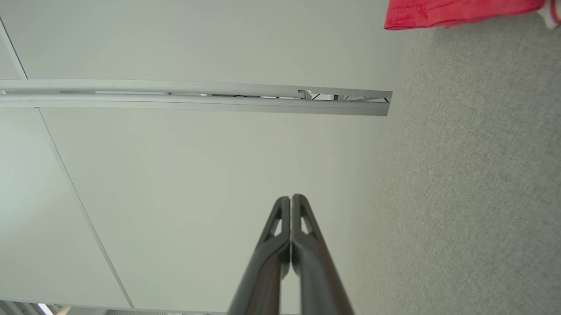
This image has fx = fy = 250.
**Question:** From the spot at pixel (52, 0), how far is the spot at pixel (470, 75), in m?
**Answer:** 0.738 meters.

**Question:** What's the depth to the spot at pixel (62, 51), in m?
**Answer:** 0.554 meters.

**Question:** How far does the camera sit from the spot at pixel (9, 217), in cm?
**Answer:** 79.9 centimeters.

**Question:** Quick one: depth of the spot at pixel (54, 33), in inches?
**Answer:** 21.0 inches.

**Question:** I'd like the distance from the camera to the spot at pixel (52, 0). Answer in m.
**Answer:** 0.500 meters.

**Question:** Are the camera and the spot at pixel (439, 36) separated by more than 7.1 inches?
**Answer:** Yes.

